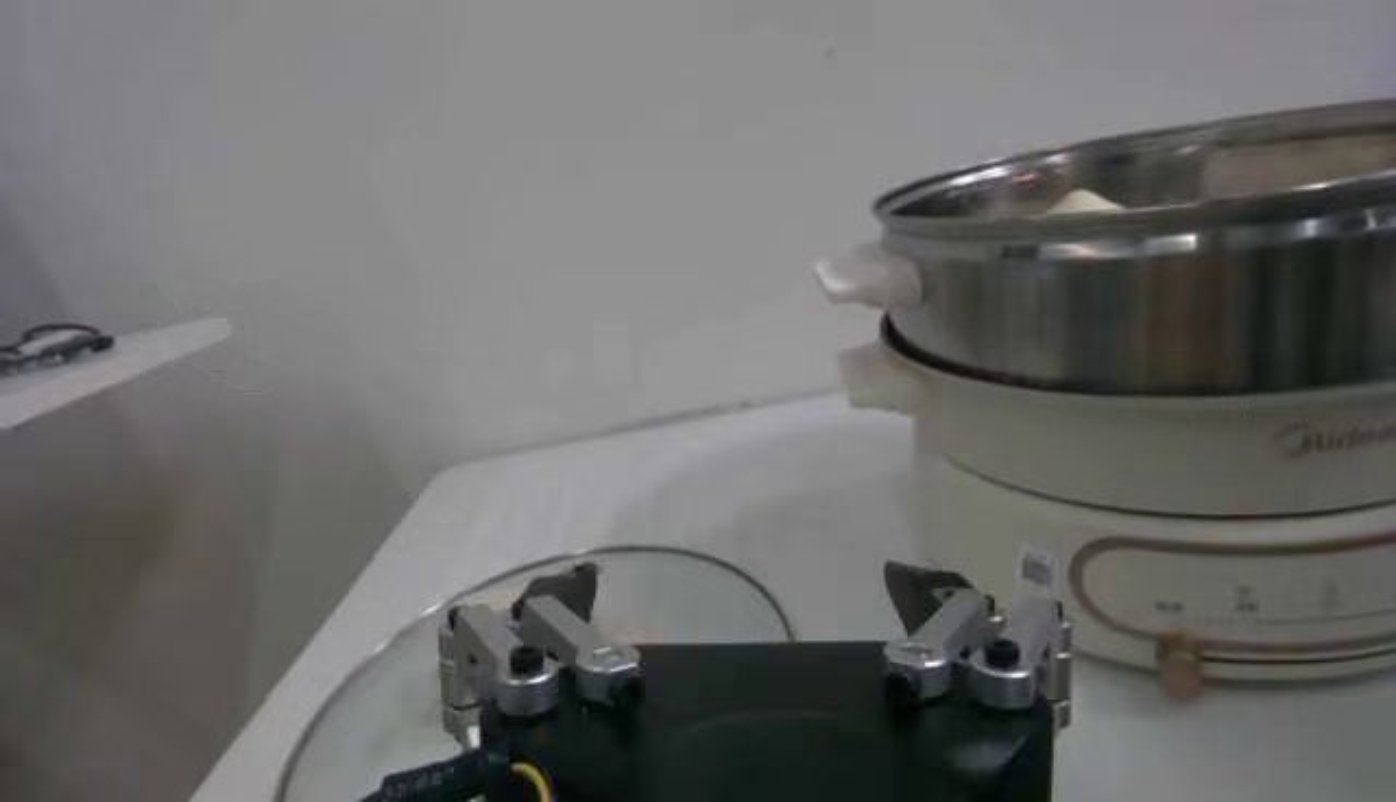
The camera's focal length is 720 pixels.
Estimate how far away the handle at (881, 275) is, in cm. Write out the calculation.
Physical span ≈ 5.3 cm
Edges: (816, 275), (919, 275)
Span in the image = 919 − 816 = 103 px
Depth = focal length × physical span ÷ span in the image = 720 × 5.3 ÷ 103 = 37.0 cm
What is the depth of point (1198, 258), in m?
0.250
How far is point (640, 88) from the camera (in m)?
0.650
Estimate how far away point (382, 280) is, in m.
0.707
